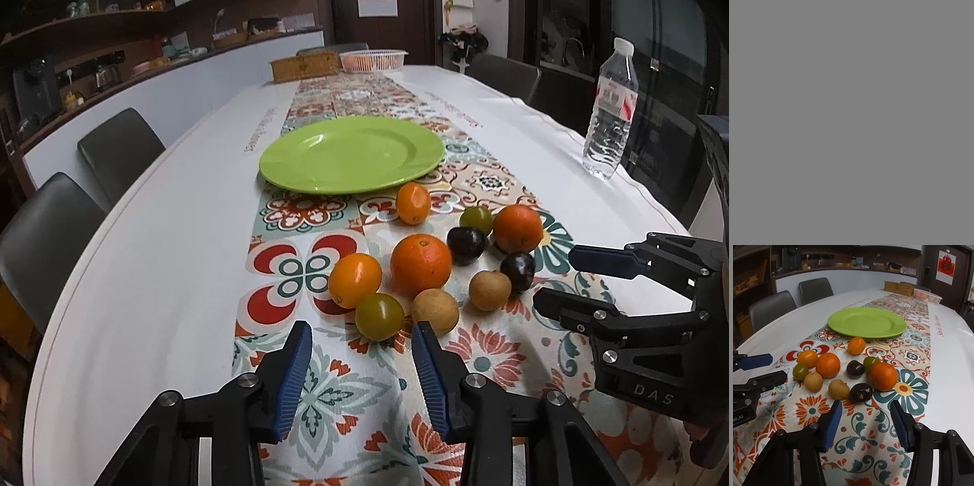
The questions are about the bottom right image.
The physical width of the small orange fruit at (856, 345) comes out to 3.6 centimetres.
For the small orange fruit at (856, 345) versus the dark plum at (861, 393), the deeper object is the small orange fruit.
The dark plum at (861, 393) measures 3.0 centimetres across.
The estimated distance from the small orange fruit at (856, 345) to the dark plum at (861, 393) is 9.9 centimetres.
